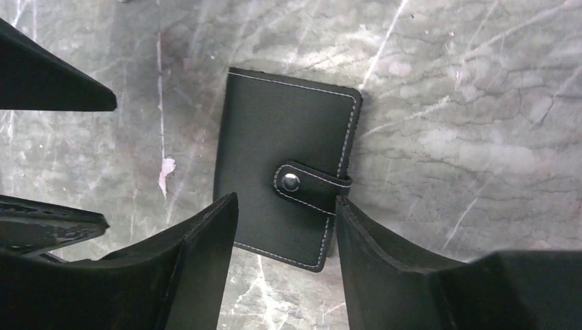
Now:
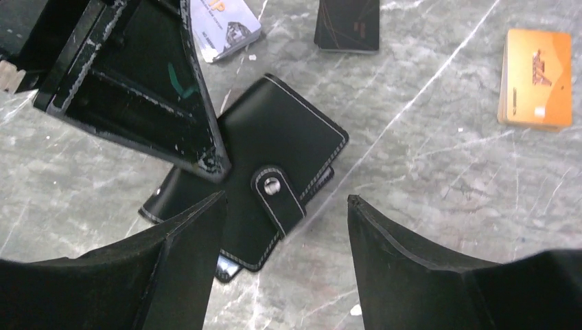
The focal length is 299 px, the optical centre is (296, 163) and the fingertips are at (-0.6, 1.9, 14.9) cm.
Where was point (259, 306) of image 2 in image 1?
[271, 301]
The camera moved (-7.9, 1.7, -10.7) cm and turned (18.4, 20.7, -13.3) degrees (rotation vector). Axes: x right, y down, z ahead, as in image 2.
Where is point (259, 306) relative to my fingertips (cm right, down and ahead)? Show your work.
Same point in image 1: (271, 301)
Lens distortion: small
With the camera's turn undone = (271, 301) rotated by (-18.4, -20.7, 13.3) degrees = (69, 448)
Shift in x = 69 − 259 = -190 px
Pixels from centre = 69 − 296 = -227 px
Depth = (focal length × move right − pixels from centre × move ahead) / shift = (299 × (-7.9) − (-227) × (-10.7)) / (-190) = (-2362.1 − 2428.9) / (-190) = -4791 / (-190) = 25.2 cm
Right of the camera ≈ -3.2 cm
Down from the camera ≈ 12.2 cm
Offset = (right, down, depth) − fingertips = (-3.2, 12.2, 25.2) − (-0.6, 1.9, 14.9) = (-2.6, 10.3, 10.3) cm
Would closing now pinch that exact spot? no
